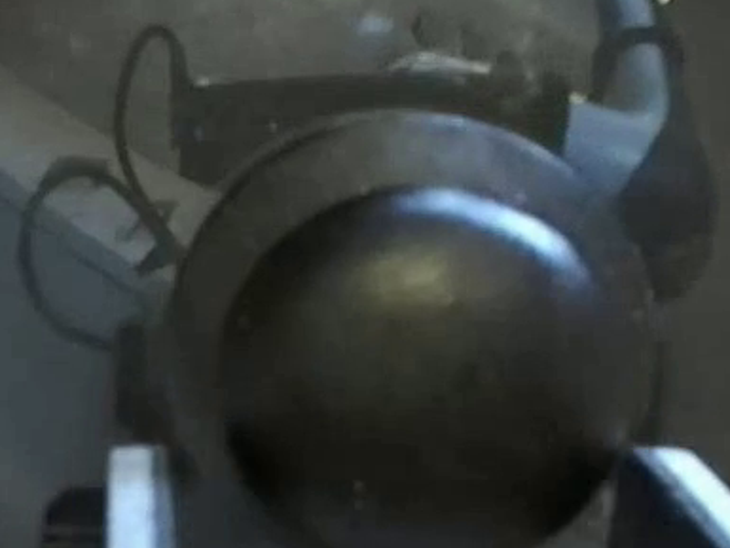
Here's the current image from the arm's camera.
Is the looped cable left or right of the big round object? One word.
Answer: Left
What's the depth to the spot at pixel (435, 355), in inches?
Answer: 6.2in
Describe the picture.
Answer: A blurry, dim view shows a large dark round object with a shiny highlight, a looped thin cable beside it, and two light-edged gripper fingers at the bottom.
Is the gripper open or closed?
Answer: The gripper looks open, with its two fingers apart.
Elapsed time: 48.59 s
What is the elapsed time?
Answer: The elapsed time is 48.59 s.
